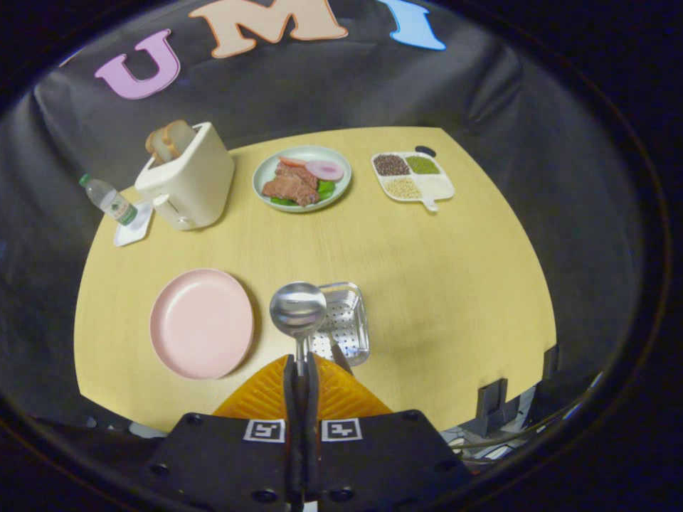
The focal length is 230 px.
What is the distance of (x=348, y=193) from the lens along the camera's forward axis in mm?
446

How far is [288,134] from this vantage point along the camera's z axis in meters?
0.62

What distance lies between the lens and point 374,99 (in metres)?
0.53

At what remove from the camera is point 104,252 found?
395 millimetres

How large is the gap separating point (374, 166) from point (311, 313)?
1.364 feet

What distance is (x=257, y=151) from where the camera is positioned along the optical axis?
536 mm

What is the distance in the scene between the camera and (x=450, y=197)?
1.399 ft

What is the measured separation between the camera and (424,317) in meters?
0.33

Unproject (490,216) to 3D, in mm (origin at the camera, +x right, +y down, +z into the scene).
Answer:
(329, -100, 426)

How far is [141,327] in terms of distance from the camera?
31.1 centimetres

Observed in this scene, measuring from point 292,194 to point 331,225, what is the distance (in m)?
0.10

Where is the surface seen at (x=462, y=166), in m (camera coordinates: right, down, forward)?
(0.320, -0.263, 0.501)

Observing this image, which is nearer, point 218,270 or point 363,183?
point 218,270

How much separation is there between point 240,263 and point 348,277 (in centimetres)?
19.0

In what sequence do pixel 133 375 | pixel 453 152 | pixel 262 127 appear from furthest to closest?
pixel 262 127
pixel 453 152
pixel 133 375

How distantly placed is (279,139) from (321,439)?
69.5 cm

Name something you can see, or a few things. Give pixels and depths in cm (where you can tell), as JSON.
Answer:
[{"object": "cream toaster", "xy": [188, 178], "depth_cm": 29.9}, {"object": "metal spoon", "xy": [298, 310], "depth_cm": 16.0}, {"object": "water bottle", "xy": [107, 199]}, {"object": "fork", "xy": [341, 358]}, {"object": "cutlery holder", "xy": [346, 323], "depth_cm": 31.3}, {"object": "pink plate", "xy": [200, 322], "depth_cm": 31.8}]

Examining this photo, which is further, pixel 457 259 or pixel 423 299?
pixel 457 259
